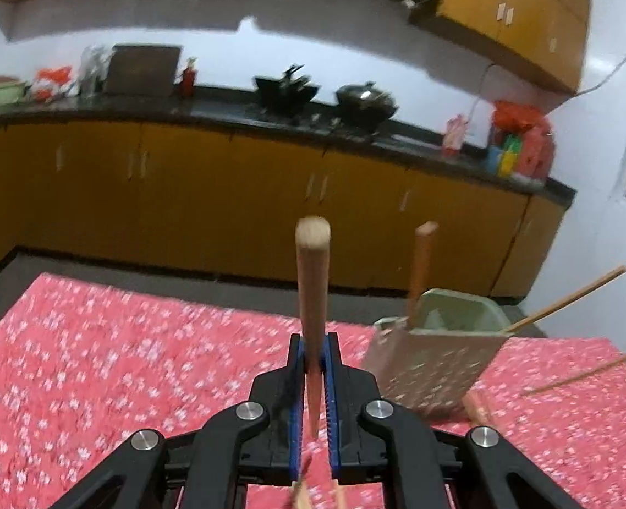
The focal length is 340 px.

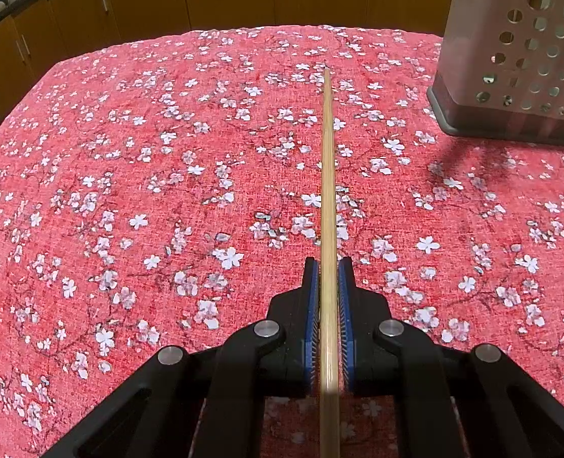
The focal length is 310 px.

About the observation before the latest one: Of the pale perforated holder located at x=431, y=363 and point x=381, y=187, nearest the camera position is the pale perforated holder located at x=431, y=363.
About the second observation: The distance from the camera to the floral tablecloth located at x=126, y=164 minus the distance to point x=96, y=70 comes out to -0.09 m.
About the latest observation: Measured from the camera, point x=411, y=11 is 0.99 m away.
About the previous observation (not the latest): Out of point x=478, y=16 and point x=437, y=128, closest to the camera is point x=478, y=16.
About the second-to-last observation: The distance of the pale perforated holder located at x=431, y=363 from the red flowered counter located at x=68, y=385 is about 0.37 m.
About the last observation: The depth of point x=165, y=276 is 0.14 m.
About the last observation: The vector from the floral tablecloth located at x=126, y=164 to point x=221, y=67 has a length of 0.12 m.
